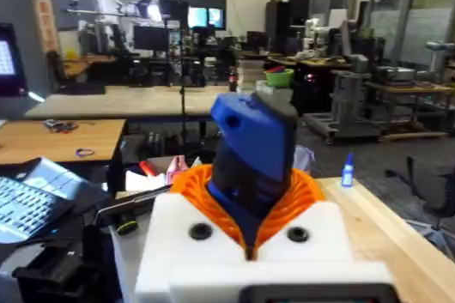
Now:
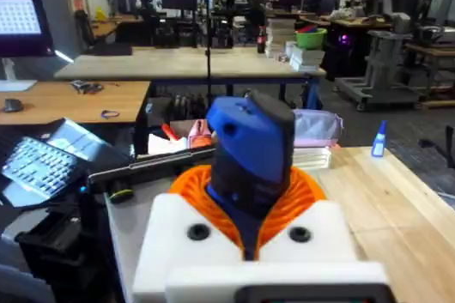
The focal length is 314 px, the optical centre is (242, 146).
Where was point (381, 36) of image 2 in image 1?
[343, 75]
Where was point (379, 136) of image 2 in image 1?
[347, 167]
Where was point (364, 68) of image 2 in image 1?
[330, 104]
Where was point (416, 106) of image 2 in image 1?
[379, 138]
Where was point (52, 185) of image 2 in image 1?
[31, 225]
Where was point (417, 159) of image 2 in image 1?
[383, 188]
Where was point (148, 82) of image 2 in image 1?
[122, 120]
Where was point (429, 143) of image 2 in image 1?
[393, 173]
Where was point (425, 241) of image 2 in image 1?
[395, 262]
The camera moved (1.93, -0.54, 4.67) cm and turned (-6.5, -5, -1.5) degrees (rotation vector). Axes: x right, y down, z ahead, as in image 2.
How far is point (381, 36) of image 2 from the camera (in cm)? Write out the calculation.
Same point in image 1: (343, 75)
Lens distortion: small
Without the rotation = (343, 75) rotated by (6.5, 5, 1.5) degrees = (381, 37)
Disparity in y = 37 - 36 = 1 px, too small to triangulate
Estimated depth ≈ 329.0 cm
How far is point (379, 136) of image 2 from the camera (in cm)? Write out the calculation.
Same point in image 1: (347, 167)
Lens distortion: small
Without the rotation = (347, 167) rotated by (6.5, 5, 1.5) degrees = (378, 135)
Disparity in x = 378 - 379 = -1 px, too small to triangulate
Estimated depth ≈ 93.1 cm
